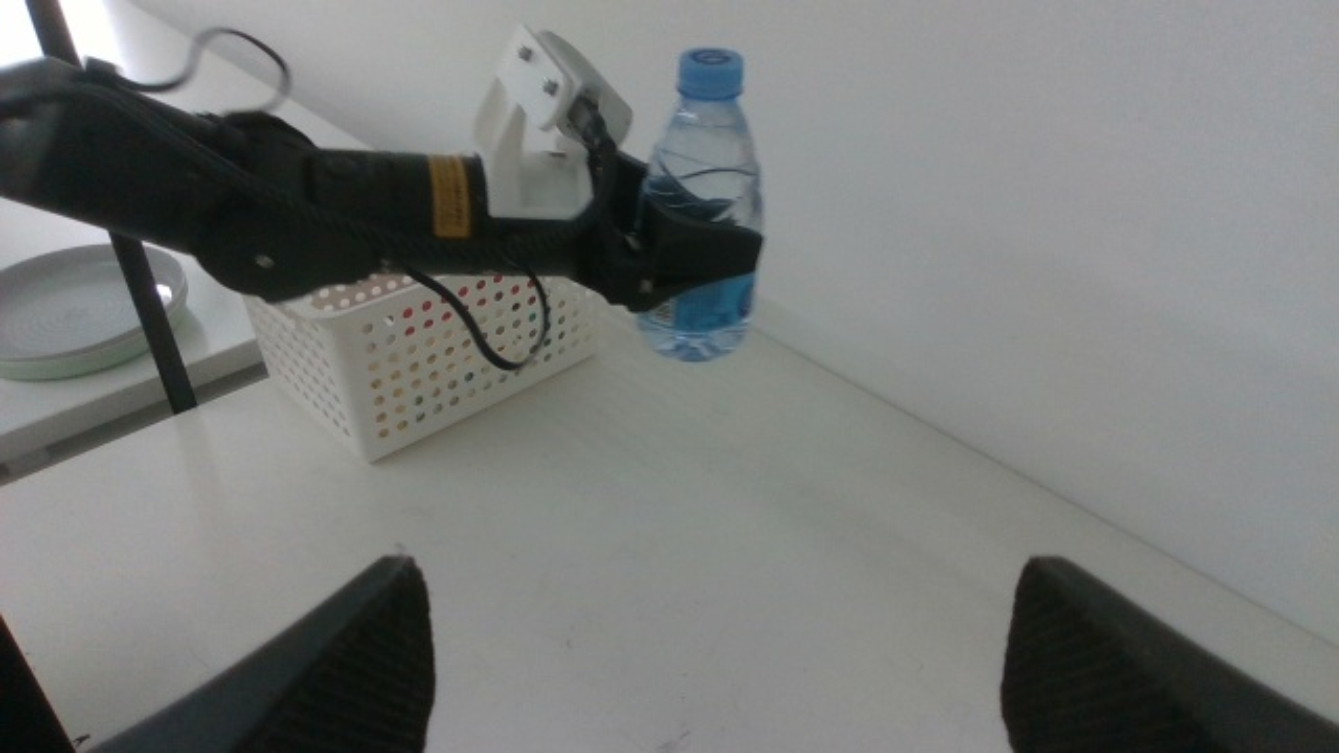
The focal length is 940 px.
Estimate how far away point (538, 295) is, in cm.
74.8
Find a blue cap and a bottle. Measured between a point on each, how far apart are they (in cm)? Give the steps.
Blue cap: pixel (708, 63), depth ≈ 42.9 cm
Bottle: pixel (704, 185), depth ≈ 44.1 cm
Gap across the image ≈ 5.2 cm
Depth gap = 44.1 - 42.9 = 1.2 cm
Straight-line distance = √(gap across the image² + depth gap²) = √(5.2² + 1.2²) = 5.3 cm
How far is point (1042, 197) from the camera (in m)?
0.63
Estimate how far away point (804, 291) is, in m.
0.82
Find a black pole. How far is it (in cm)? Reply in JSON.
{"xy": [147, 283], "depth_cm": 68.0}
